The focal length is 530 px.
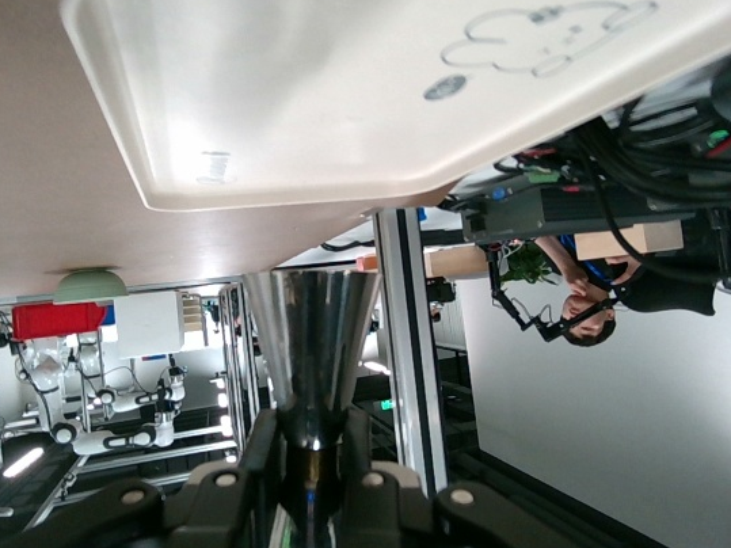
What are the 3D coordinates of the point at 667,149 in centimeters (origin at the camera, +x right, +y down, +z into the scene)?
(19.0, -7.8, 33.5)

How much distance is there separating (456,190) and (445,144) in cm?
18.7

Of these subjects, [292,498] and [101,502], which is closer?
[101,502]

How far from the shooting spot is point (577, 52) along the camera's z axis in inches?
8.28

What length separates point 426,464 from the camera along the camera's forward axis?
0.575 meters

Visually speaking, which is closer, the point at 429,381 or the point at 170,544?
the point at 170,544

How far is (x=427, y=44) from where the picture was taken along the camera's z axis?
0.187m

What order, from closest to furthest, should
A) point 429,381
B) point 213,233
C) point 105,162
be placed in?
1. point 105,162
2. point 429,381
3. point 213,233

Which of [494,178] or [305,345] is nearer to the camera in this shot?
[305,345]

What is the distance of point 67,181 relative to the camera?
316 mm

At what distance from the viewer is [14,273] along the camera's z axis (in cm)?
84.3

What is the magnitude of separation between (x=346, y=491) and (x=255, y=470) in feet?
0.079

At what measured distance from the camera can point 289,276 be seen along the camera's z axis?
5.34 inches

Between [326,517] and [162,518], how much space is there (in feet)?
0.160

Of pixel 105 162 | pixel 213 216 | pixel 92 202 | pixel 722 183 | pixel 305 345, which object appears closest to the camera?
pixel 305 345

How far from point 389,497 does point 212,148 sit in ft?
0.719

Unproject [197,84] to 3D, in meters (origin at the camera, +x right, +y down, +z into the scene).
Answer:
(-0.064, -0.072, 0.195)

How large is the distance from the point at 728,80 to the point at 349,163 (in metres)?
0.214

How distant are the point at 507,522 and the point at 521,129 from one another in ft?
0.821

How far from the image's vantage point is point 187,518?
0.342 ft

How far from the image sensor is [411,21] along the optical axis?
6.61 inches

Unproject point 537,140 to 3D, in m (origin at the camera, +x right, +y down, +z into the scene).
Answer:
(0.094, -0.073, 0.289)

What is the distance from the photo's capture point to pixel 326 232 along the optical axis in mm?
798
